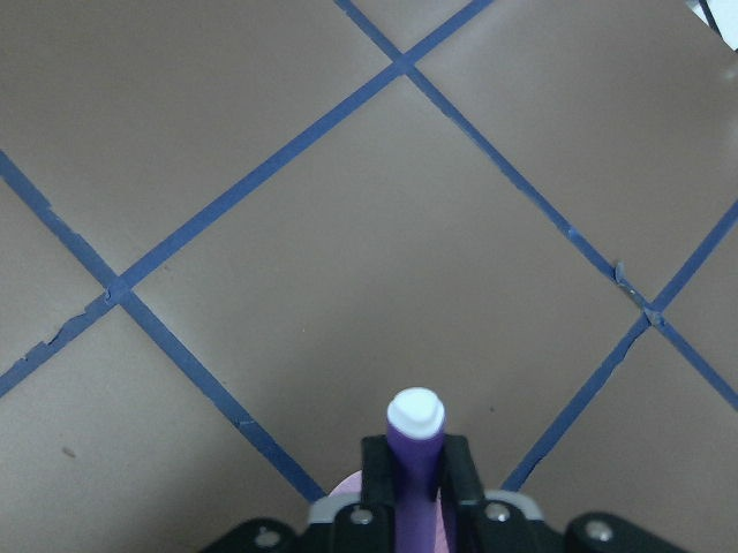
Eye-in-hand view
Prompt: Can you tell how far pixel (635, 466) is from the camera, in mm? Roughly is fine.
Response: 338 millimeters

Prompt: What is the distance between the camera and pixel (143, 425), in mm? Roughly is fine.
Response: 289 millimeters

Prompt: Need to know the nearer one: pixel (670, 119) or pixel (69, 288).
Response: pixel (69, 288)

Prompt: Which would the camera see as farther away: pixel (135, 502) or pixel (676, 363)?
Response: pixel (676, 363)

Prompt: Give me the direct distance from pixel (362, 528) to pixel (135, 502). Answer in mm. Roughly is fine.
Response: 219 millimeters

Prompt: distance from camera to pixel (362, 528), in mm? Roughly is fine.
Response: 110 millimeters

